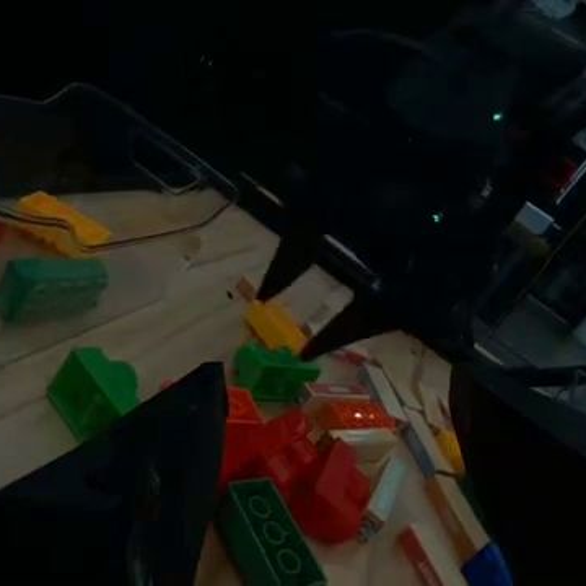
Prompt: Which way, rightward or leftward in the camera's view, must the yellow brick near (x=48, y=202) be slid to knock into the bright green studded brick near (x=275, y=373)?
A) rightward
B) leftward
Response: A) rightward

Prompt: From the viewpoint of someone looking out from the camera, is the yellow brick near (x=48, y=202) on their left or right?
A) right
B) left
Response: B) left

